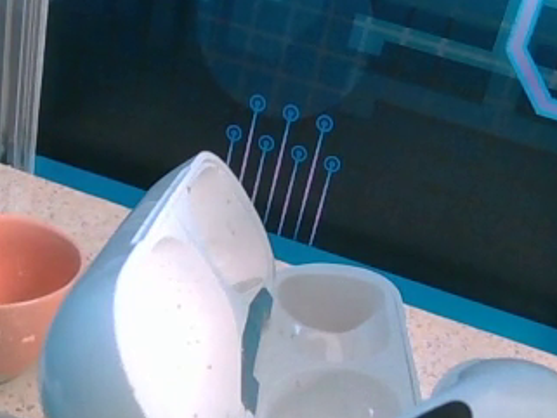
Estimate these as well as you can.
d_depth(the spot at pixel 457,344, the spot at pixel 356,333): 509 millimetres.
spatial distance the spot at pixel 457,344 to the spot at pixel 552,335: 140 millimetres.
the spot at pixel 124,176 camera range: 778 millimetres.
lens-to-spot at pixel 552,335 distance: 674 millimetres.
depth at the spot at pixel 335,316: 100 millimetres.
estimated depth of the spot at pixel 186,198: 84 millimetres.
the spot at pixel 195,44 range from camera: 701 millimetres.
